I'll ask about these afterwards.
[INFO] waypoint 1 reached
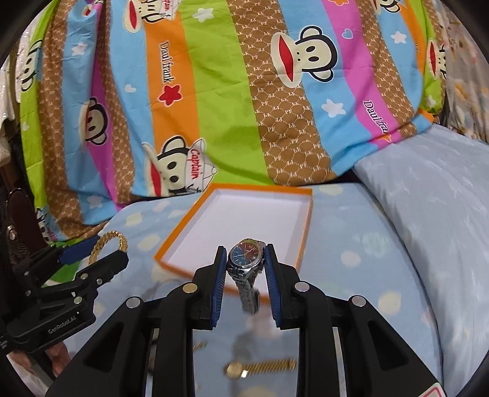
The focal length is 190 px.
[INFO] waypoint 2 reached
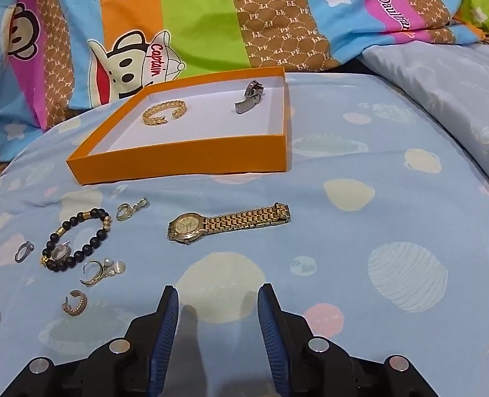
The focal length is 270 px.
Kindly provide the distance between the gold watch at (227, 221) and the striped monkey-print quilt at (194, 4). 0.495 meters
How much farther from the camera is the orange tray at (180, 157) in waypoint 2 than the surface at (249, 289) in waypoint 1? 0.088 meters
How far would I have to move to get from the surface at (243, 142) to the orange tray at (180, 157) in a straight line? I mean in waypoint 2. 0.052 meters
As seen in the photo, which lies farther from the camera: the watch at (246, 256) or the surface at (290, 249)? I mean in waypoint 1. The surface at (290, 249)
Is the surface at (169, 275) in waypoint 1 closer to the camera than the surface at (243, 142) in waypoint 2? No
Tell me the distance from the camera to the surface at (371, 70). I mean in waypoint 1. 0.366 meters
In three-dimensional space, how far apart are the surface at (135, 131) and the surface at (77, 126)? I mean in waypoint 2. 0.162 meters
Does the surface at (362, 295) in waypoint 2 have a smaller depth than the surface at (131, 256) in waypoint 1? Yes
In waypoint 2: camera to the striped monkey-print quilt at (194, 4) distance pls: 0.446 meters
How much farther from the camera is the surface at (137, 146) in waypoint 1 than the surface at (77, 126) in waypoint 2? 0.088 meters
